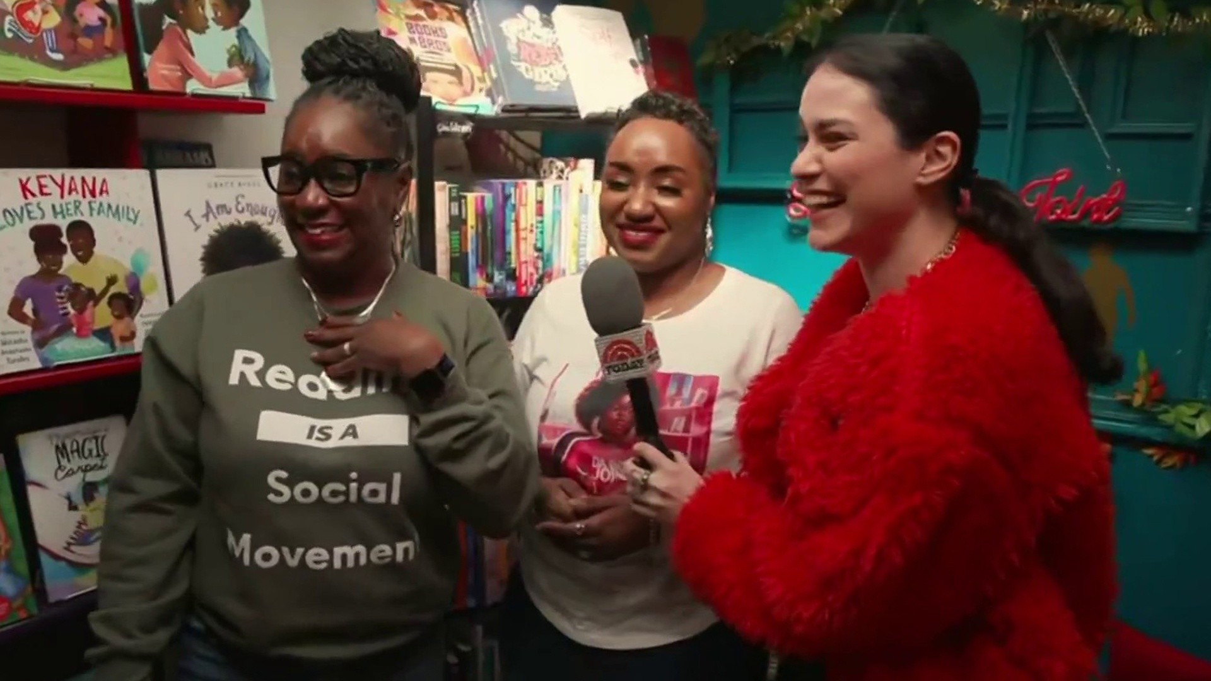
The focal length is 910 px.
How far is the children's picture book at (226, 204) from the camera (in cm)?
164.0
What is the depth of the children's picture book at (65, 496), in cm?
150.9
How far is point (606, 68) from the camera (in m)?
2.416
